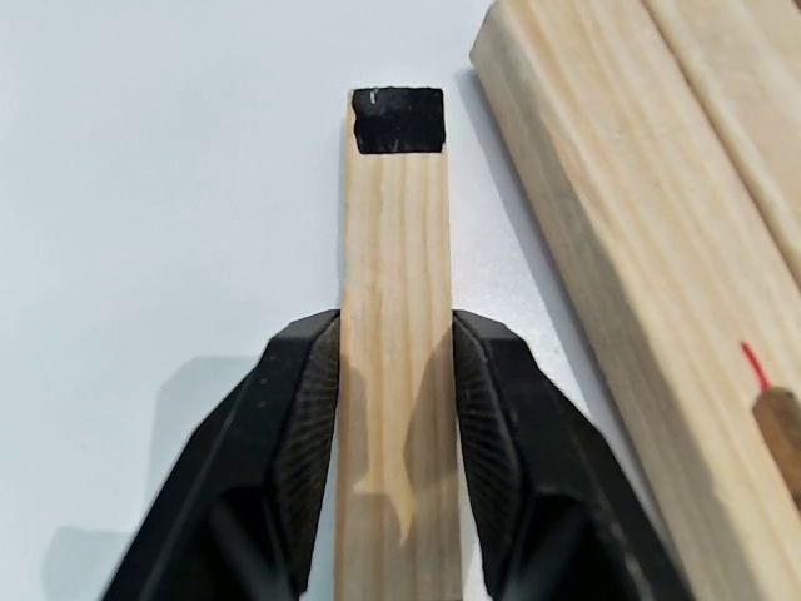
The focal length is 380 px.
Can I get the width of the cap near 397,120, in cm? Approximately 2.4 centimetres
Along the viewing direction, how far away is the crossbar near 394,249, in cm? Approximately 9.8 centimetres
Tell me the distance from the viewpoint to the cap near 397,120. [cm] Approximately 10.5 centimetres
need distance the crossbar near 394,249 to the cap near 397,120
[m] Approximately 0.037 metres
